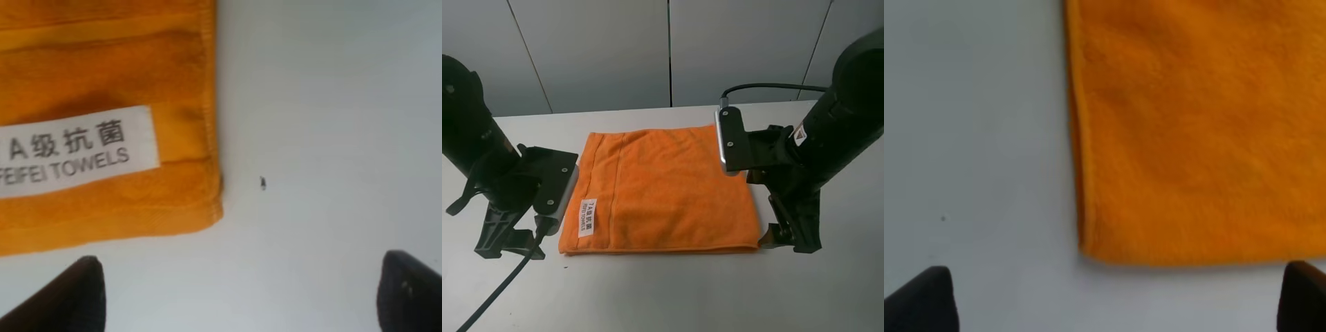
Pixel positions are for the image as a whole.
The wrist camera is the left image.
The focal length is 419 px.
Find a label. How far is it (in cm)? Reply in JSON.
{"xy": [69, 148], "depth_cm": 17.8}
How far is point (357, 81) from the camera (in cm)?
19.2
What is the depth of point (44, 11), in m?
0.174
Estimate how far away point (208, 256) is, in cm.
20.9
